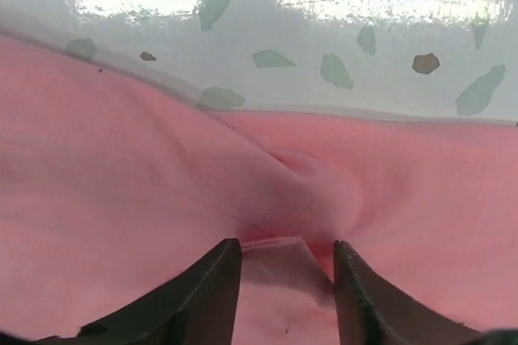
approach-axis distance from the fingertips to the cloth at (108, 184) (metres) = 0.011
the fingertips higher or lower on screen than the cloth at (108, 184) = lower
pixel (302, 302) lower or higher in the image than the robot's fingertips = lower
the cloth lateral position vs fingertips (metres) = 0.061 to the left
